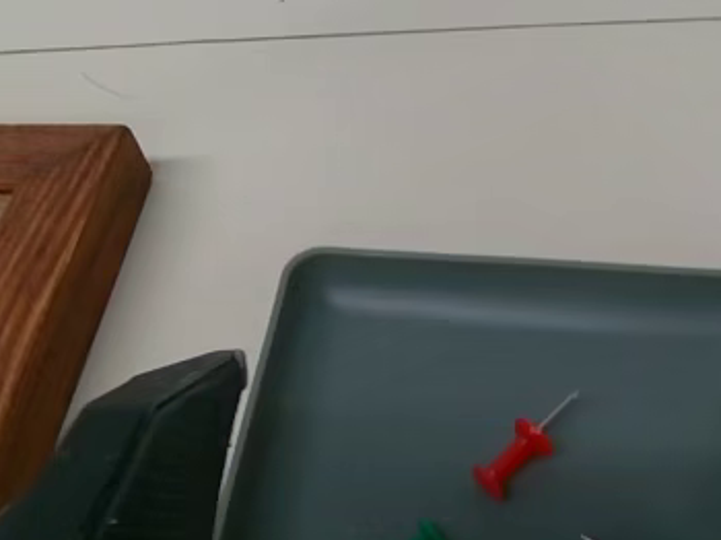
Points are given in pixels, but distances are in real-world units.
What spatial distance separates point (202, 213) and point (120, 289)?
25 millimetres

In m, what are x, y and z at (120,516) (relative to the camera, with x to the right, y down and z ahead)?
(-0.019, 0.019, 0.065)

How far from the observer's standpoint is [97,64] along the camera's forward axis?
22.2 cm

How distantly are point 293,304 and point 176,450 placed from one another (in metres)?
0.085

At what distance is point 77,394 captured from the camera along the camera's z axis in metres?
0.161

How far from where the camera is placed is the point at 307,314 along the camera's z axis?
16.3cm

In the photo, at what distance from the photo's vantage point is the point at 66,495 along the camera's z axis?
0.065 metres

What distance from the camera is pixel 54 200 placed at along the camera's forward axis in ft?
0.562

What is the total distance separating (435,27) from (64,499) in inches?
7.08

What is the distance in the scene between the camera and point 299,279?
0.163 meters

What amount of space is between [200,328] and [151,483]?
0.319 feet

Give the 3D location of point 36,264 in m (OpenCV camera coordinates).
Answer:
(-0.062, -0.001, 0.161)

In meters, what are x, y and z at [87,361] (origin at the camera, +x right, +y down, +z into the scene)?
(-0.053, 0.018, 0.165)

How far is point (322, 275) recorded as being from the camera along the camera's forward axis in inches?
6.48

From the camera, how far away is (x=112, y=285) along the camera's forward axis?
175 millimetres

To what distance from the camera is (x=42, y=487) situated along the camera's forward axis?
2.61 inches
